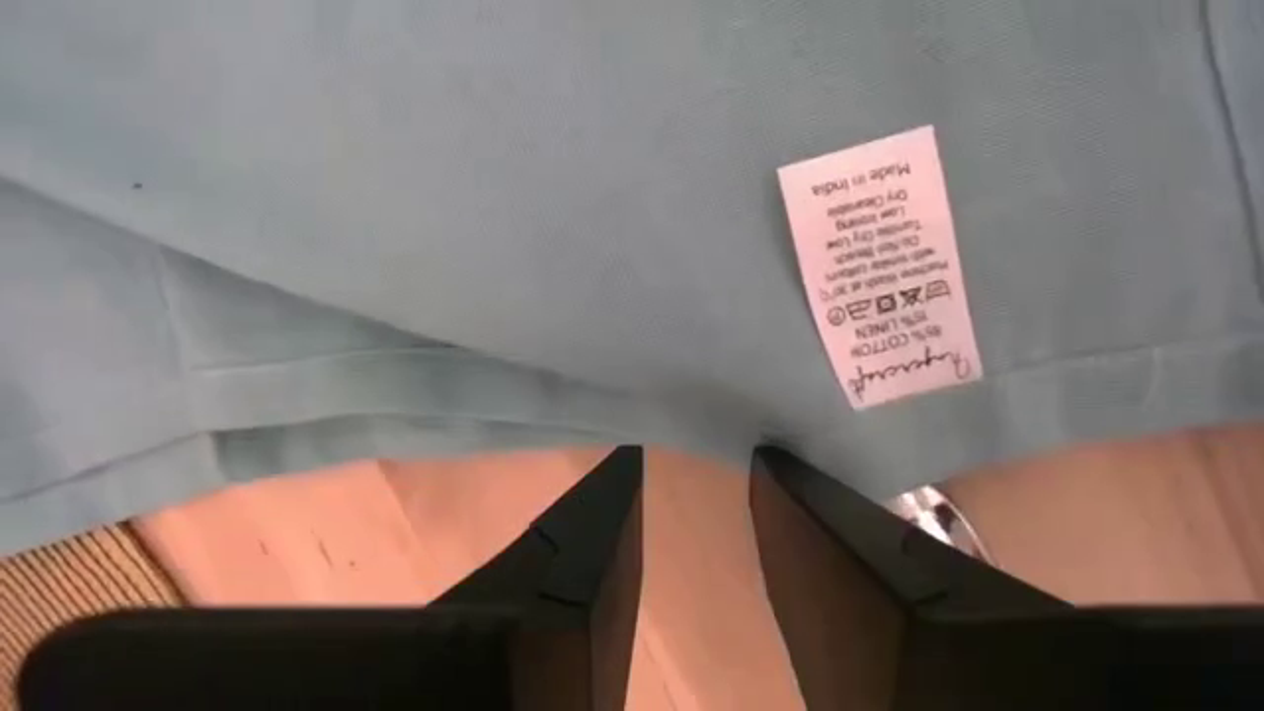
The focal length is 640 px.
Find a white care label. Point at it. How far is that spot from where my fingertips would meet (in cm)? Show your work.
Where the fingertips would meet: at (697, 466), depth ≈ 10.9 cm
White care label: at (881, 267), depth ≈ 10.1 cm
Ahead = object depth - fingertip depth = 10.1 - 10.9 = -0.8 cm
Right of the fingertips ≈ 2.9 cm
Down from the fingertips ≈ -3.3 cm
Distance = sqrt(ahead^2 + right^2 + down^2) = sqrt((-0.8)^2 + 2.9^2 + (-3.3)^2) = 4.5 cm
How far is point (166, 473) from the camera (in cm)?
15.9
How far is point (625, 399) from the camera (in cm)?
12.0
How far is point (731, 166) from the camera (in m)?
0.104
